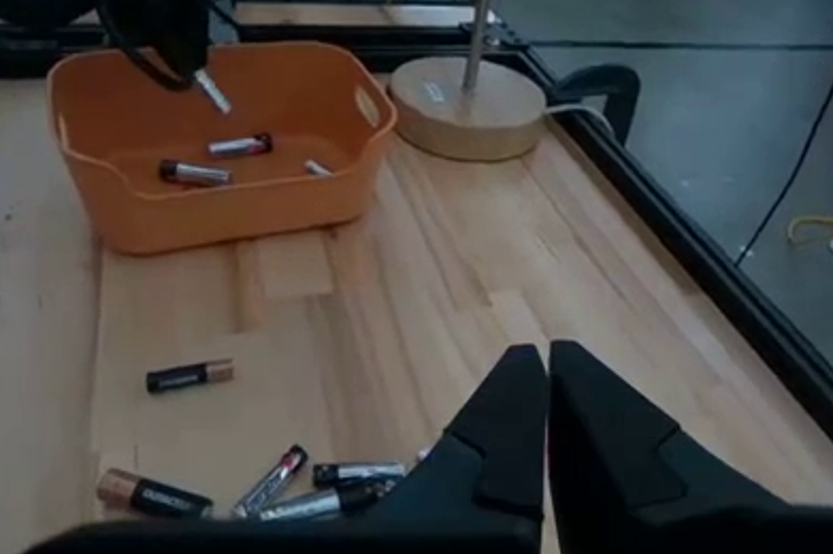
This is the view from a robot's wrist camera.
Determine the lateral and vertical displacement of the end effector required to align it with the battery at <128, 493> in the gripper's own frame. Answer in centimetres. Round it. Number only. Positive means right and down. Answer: (-16, 15)
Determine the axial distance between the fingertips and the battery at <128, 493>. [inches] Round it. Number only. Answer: 6
